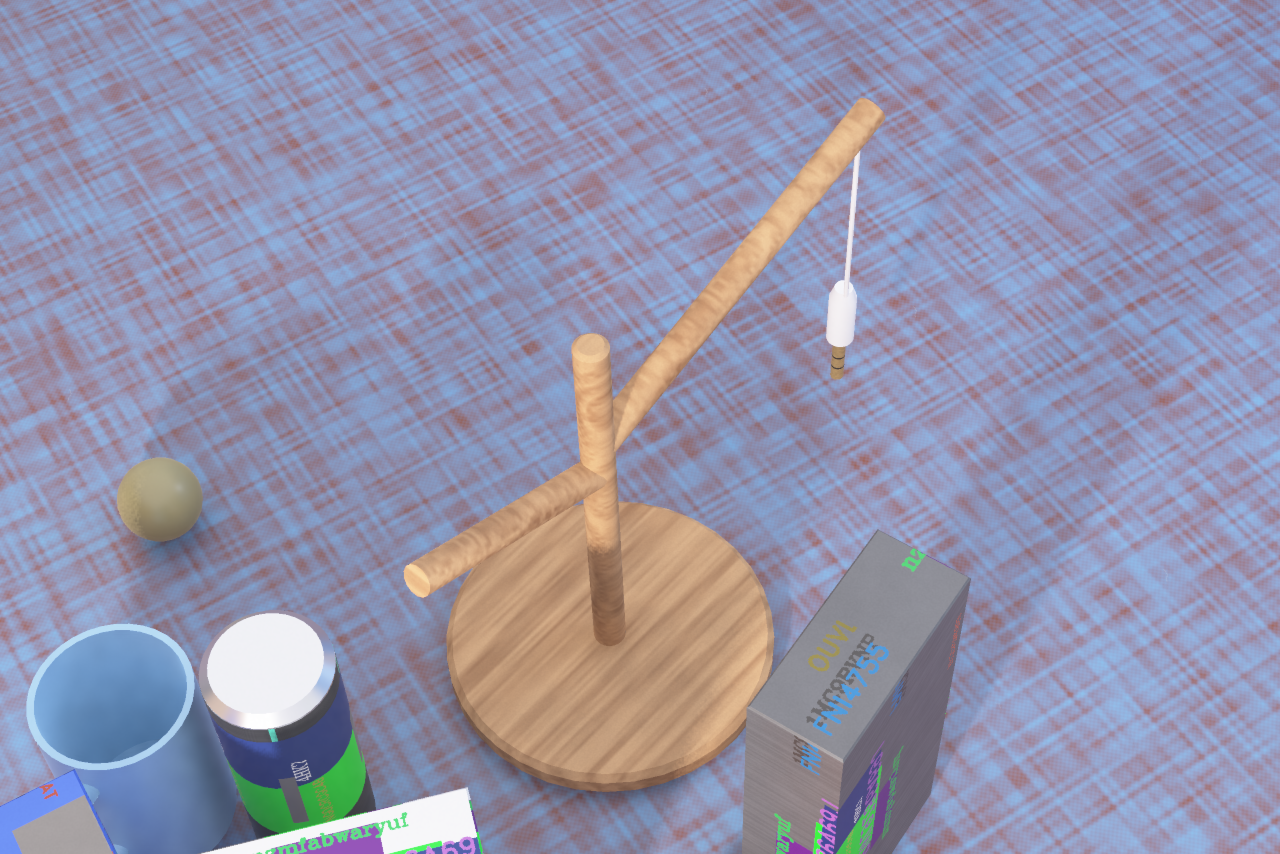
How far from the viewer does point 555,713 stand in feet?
3.065

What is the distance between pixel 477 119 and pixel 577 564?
31.3 centimetres

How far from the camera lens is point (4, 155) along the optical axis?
1169 mm

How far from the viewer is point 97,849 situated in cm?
74.5

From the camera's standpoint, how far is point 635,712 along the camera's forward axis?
933 millimetres

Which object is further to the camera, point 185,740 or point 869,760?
point 185,740

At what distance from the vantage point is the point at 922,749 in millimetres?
855

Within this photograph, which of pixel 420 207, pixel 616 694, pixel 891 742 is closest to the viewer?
pixel 891 742

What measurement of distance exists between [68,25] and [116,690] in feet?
1.608

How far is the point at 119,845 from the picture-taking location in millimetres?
885

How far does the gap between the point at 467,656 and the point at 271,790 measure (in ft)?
0.448

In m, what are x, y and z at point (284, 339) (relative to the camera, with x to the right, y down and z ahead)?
(-0.183, -0.045, 1.085)

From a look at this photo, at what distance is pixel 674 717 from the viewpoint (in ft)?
3.056

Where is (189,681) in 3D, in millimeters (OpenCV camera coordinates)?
(-182, 103, 853)

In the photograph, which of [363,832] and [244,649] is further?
[244,649]

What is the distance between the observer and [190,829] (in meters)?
0.890

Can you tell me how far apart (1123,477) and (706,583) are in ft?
0.702

